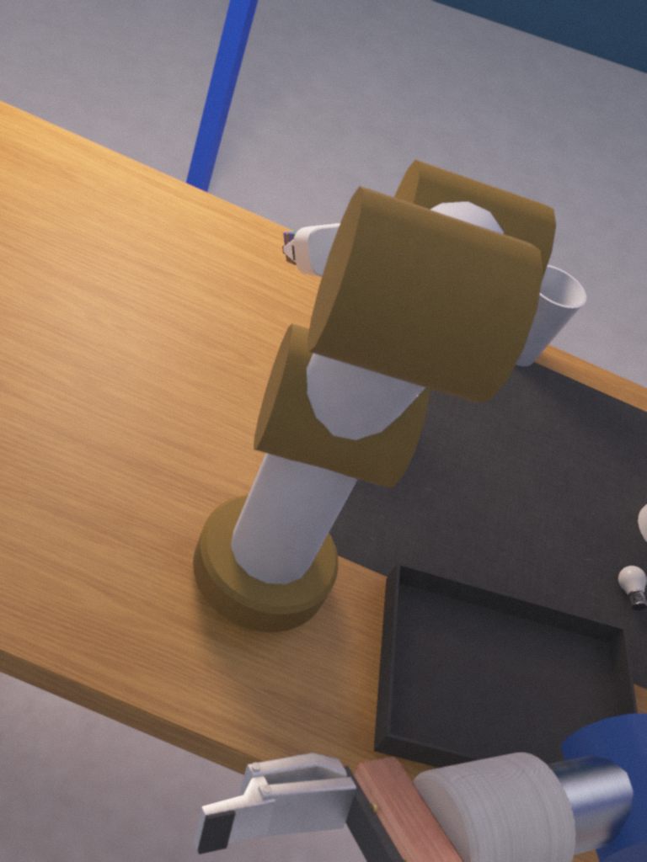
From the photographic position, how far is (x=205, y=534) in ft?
2.319

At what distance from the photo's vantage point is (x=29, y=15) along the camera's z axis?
2635 millimetres

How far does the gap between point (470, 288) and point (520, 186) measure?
261.0cm

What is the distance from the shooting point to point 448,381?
452 millimetres

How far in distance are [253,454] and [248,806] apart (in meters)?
0.416

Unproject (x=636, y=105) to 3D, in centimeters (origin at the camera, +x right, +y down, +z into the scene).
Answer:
(123.0, -127.9, 363.1)

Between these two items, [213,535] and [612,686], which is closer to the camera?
[213,535]

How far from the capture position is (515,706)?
72.9cm

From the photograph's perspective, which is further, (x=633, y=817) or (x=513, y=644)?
(x=513, y=644)

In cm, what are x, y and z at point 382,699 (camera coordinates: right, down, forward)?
(4.3, 20.0, 68.6)

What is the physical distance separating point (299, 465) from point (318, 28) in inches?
115.88

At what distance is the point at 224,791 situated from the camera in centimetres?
135.1

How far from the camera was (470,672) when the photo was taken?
2.419 feet

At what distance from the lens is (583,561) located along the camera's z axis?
2.830 feet

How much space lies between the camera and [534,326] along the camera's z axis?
985 mm

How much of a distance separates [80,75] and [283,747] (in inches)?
90.49

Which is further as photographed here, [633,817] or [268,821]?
[633,817]
